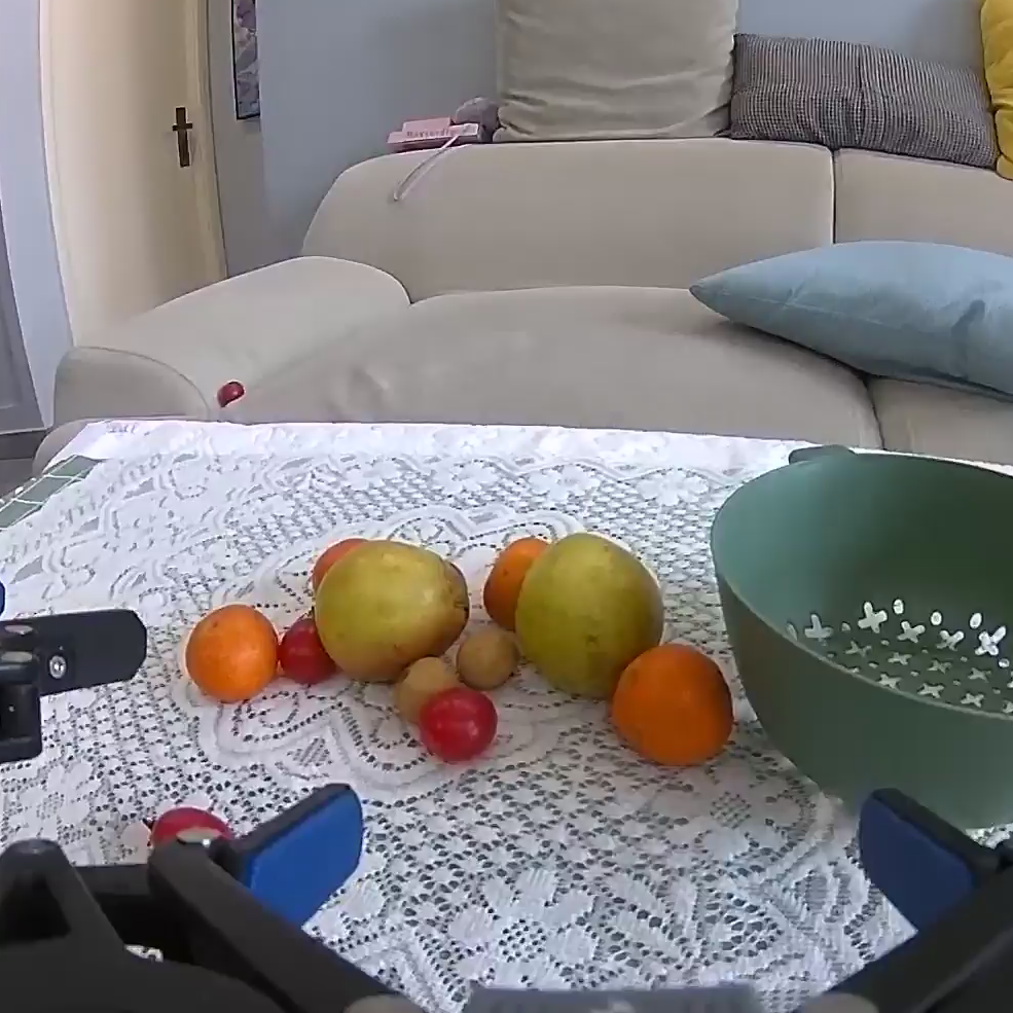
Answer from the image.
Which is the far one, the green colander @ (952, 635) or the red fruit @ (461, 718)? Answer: The green colander
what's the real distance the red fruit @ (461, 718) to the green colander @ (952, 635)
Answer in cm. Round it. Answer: 24 centimeters
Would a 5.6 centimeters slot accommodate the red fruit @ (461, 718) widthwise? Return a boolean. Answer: True
